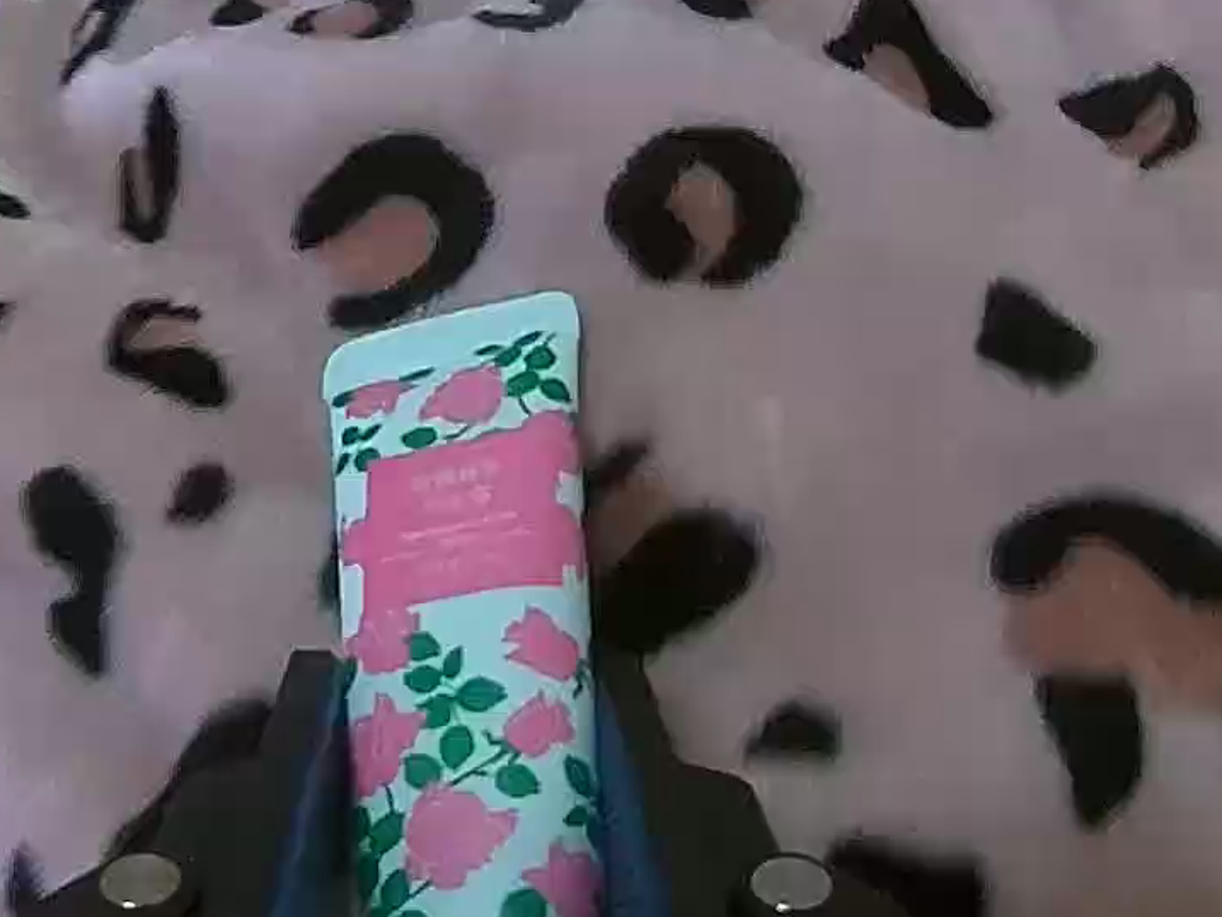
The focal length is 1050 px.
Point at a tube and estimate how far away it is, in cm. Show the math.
Position in the image: (474, 711)
Edge pixels: (345, 718), (597, 706)
Span in the image = sqrt((597 - 345)^2 + (718 - 706)^2) = 252 px
Real span: about 2.7 cm
Distance from the camera = focal length * real span / span in the image = 1050 * 2.7 / 252 = 11.2 cm
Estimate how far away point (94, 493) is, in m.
0.152
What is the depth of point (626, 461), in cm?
13.0
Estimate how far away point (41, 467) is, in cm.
15.7
